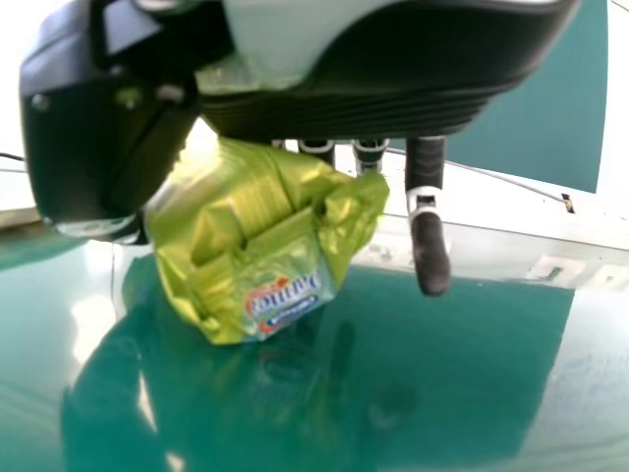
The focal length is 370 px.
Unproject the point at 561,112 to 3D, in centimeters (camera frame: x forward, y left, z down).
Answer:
(62.4, -44.1, -24.2)

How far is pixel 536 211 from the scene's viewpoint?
566mm

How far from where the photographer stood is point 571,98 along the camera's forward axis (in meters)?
0.619

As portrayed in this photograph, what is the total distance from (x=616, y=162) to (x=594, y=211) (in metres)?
0.163

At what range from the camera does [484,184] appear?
22.98 inches

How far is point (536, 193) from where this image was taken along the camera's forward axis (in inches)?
23.55

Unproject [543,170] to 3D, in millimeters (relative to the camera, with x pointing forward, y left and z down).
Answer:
(643, -397, -127)

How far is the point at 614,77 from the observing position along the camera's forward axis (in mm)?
612

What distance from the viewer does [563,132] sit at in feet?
2.074

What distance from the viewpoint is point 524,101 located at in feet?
2.021

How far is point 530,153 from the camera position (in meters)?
0.635

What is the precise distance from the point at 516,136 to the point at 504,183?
0.112 metres

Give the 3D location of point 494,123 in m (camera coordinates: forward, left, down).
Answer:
(0.621, -0.288, -0.206)

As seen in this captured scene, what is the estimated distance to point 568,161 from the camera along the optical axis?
2.114 feet
